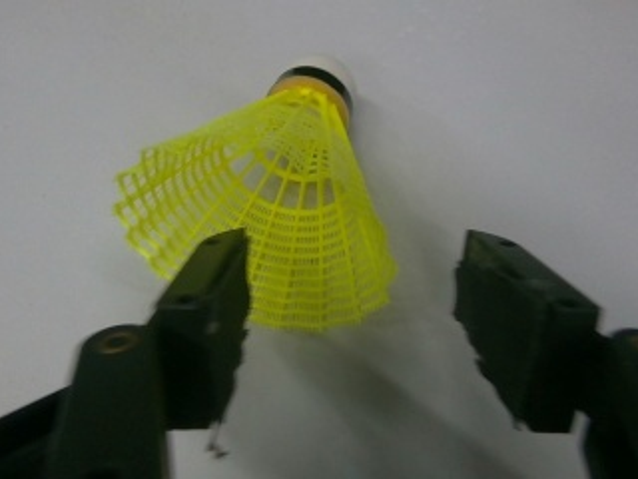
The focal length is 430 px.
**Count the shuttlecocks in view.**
Just one.

**For the surface at (403, 368) and the white counter at (587, 98), which is farther from the camera?**
The white counter at (587, 98).

**What's the distance from my viewpoint to the surface at (627, 26)?**
That's 16.8 centimeters.

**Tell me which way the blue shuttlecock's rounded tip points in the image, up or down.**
Up, but the shuttlecock is yellow, not blue.

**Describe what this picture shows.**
A yellow shuttlecock with a netted plastic skirt lies on a plain whitish surface, with the two dark jaws of a gripper in the foreground.

